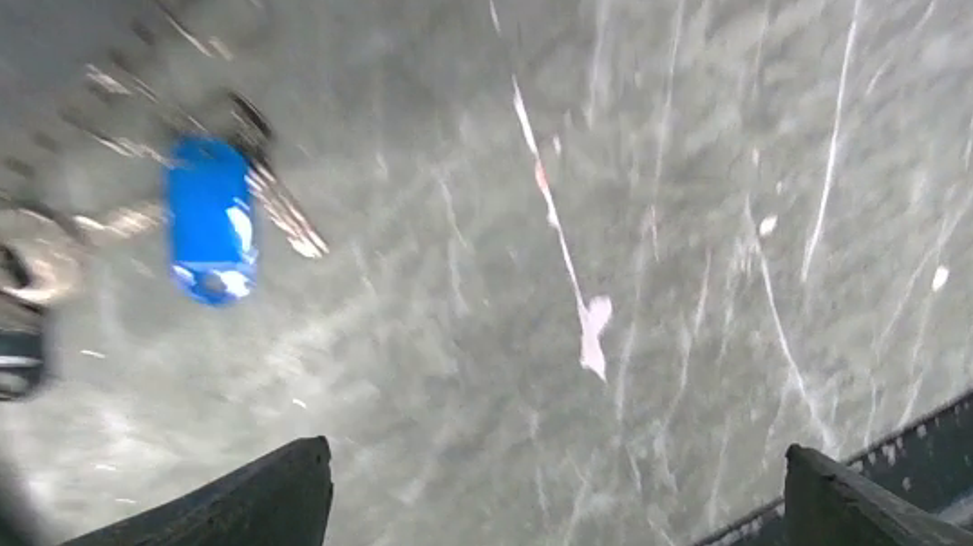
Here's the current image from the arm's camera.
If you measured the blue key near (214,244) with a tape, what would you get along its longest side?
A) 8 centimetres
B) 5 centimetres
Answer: B)
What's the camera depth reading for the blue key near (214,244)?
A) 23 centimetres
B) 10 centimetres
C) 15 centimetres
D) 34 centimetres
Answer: A)
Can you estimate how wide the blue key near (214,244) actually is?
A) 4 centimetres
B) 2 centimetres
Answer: B)
